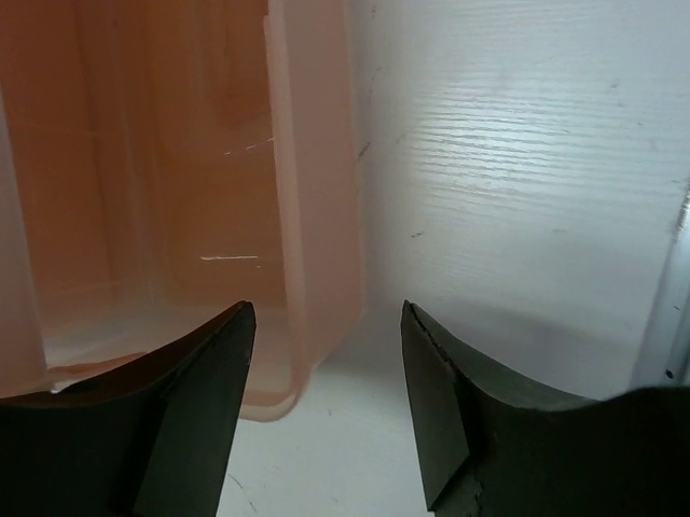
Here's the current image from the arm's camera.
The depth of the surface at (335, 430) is 293 millimeters.
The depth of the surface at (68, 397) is 66 millimeters.
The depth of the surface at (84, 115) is 306 millimeters.
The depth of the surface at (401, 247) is 256 millimeters.
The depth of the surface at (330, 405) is 292 millimeters.
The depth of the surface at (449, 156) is 238 millimeters.
